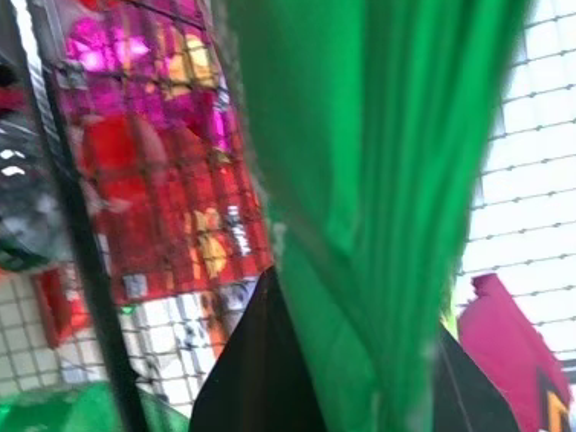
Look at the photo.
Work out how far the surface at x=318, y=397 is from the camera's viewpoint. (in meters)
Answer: I'd estimate 0.06 m.
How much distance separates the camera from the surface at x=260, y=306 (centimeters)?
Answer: About 8 cm.
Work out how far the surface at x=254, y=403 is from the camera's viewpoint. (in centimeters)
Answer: The depth is 6 cm.
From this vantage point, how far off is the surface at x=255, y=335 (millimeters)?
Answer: Roughly 72 mm.
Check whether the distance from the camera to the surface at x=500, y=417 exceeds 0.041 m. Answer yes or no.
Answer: Yes
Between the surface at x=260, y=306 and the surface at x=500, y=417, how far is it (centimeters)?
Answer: Best guess: 3 cm.
